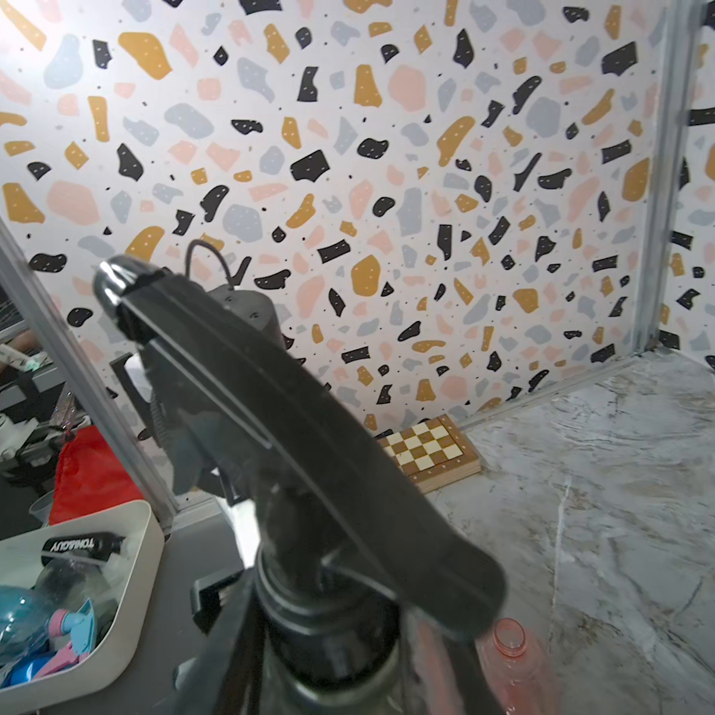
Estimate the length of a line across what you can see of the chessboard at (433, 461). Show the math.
True size ~ 12.1 cm
Edges: (418, 423), (443, 486)
Size in pixels = sqrt((443 - 418)**2 + (486 - 423)**2) = 68 px
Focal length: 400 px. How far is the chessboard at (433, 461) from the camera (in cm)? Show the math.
Depth = focal length * true size / size in pixels = 400 * 12.1 / 68 = 71.2 cm
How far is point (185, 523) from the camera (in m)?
0.739
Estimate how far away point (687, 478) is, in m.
0.562
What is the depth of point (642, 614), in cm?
45.0
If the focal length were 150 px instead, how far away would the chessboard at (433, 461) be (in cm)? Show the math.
Depth = focal length * true size / size in pixels = 150 * 12.1 / 68 = 26.7 cm
